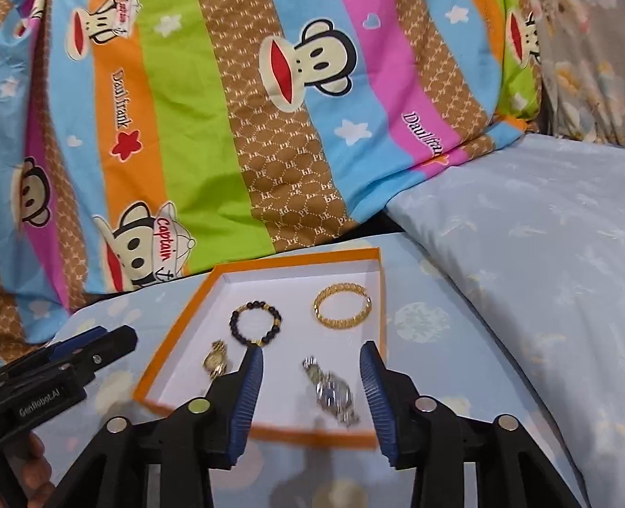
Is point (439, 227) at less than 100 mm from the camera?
No.

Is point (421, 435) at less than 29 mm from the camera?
No.

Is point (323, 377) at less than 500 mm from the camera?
Yes.

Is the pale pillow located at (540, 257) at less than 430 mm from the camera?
Yes.

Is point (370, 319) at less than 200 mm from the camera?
No.

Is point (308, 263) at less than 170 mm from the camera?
No.

